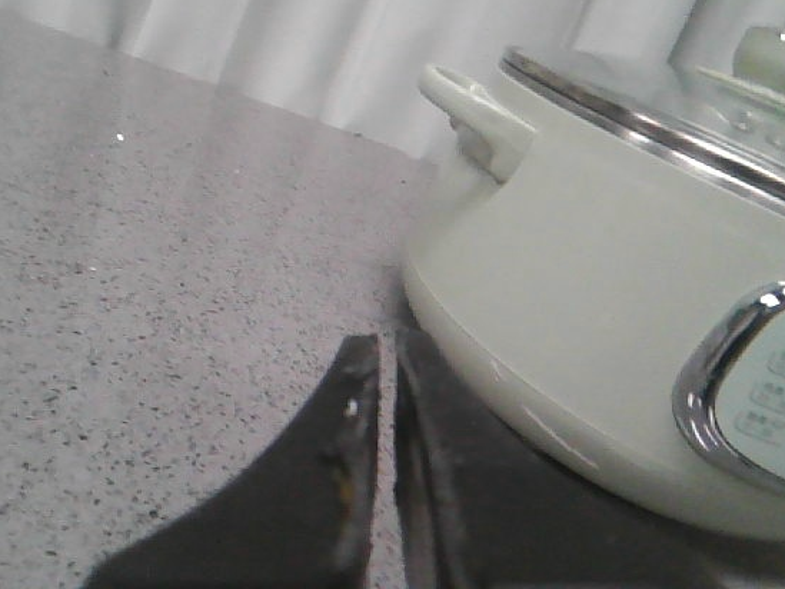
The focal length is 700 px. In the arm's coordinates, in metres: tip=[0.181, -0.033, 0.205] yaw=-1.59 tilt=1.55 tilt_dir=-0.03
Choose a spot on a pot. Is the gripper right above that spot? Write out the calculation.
Pot: pixel (616, 330)
Spot straight below the gripper: below the picture
Error right in the picture ≈ 0.102 m
Error up in the picture ≈ 0.125 m
Picture right, in the arm's axes = (cos(yaw), sin(yaw)) = (cos(-1.59), sin(-1.59)) = (-0.019, -1.000)
Picture up, in the arm's axes = (-sin(yaw), cos(yaw)) = (1.000, -0.019)
Move = error right · picture right + error up · picture up = 0.102 · (-0.019, -1.000) + 0.125 · (1.000, -0.019) = (0.123, -0.104) m
New position = tip + move = (0.181, -0.033) + (0.123, -0.104) = (0.304, -0.137) m
Distance to move = √(0.123² + (-0.104)²) = 0.161 m
Lined up (within 0.02 m)? 0.161 ≥ 0.02, so no
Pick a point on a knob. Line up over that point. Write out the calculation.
Knob: pixel (782, 57)
Spot straight below the gripper: below the picture
Error right in the picture ≈ 0.149 m
Error up in the picture ≈ 0.215 m
Picture right, in the arm's axes = (cos(yaw), sin(yaw)) = (cos(-1.59), sin(-1.59)) = (-0.019, -1.000)
Picture up, in the arm's axes = (-sin(yaw), cos(yaw)) = (1.000, -0.019)
Move = error right · picture right + error up · picture up = 0.149 · (-0.019, -1.000) + 0.215 · (1.000, -0.019) = (0.212, -0.153) m
New position = tip + move = (0.181, -0.033) + (0.212, -0.153) = (0.393, -0.186) m
Distance to move = √(0.212² + (-0.153)²) = 0.261 m
Lined up to begin with (within 0.02 m)? 0.261 ≥ 0.02, so no
